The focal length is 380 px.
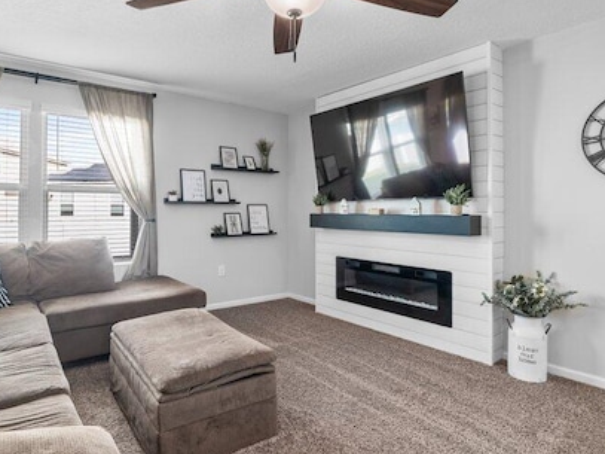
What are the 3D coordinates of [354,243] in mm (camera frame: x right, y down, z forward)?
(514, 157, 4098)

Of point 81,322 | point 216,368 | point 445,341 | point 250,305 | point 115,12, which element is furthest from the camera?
point 250,305

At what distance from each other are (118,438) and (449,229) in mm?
2657

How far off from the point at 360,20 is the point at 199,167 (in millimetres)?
2405

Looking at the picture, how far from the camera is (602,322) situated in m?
2.84

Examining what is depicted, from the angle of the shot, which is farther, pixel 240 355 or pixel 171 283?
pixel 171 283

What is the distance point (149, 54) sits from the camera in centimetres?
297

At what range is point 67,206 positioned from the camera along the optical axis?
11.2 feet

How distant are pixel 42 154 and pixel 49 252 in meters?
0.95

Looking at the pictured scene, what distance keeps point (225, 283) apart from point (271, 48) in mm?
2692

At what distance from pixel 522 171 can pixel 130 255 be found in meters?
3.63

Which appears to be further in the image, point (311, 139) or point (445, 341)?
point (311, 139)

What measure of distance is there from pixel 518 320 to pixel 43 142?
413 centimetres

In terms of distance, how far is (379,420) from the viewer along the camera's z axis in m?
2.26

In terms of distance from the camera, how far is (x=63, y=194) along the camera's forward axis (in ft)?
11.2

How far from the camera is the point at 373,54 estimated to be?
10.5ft

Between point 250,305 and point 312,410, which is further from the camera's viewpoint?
point 250,305

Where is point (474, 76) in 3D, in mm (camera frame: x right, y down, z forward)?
(1356, -1213, 3172)

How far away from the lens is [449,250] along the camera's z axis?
3360 millimetres

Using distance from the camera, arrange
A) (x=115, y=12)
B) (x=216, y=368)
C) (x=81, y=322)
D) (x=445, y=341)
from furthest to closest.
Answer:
(x=445, y=341)
(x=81, y=322)
(x=115, y=12)
(x=216, y=368)

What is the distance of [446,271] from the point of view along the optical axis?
3.38 meters

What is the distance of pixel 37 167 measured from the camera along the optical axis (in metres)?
3.23

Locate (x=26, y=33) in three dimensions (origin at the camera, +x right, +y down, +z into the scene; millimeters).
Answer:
(-2007, -1401, 2515)
